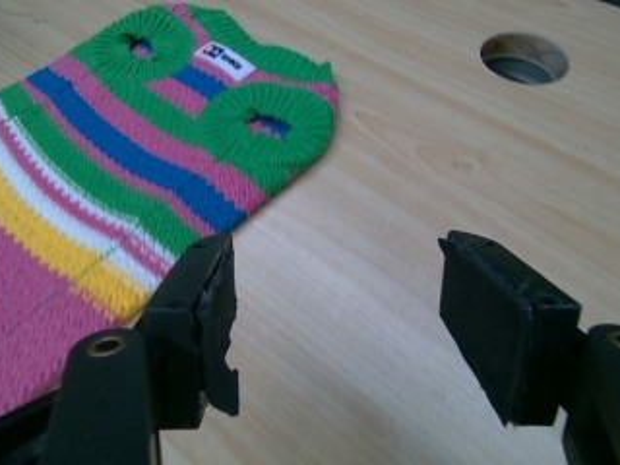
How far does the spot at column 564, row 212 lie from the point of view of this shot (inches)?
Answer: 7.5 in
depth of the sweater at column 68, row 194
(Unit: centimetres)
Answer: 19.1 cm
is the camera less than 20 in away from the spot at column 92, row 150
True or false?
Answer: True
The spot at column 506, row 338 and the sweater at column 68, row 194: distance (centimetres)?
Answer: 19.0 cm
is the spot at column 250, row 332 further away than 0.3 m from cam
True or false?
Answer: False
